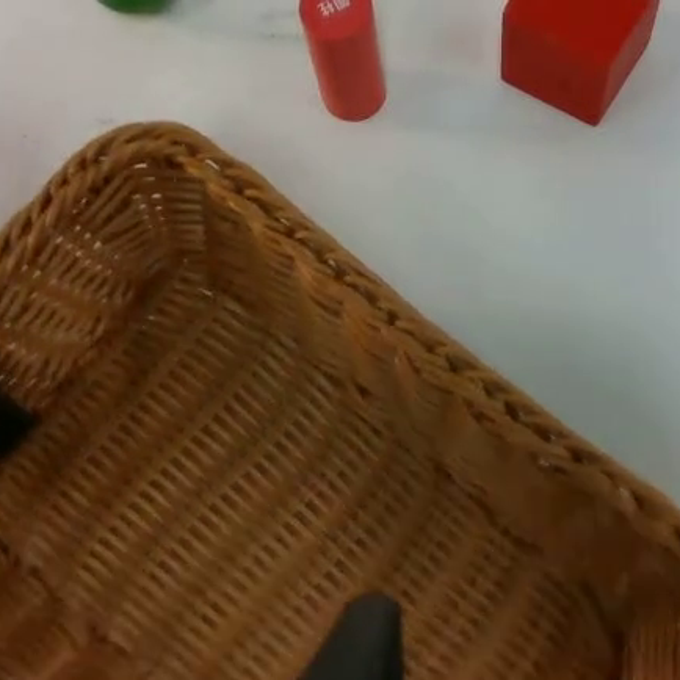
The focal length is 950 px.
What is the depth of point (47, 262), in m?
0.348
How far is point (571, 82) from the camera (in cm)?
40.1
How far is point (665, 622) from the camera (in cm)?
31.9
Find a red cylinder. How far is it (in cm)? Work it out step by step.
Position in the image: (345, 58)
Endpoints: (312, 63), (379, 53)
Size in pixels = sqrt((379 - 312)**2 + (63 - 53)**2) = 68 px
Real size ~ 2.8 cm
Distance = focal length * real size / size in pixels = 950 * 2.8 / 68 = 39.1 cm
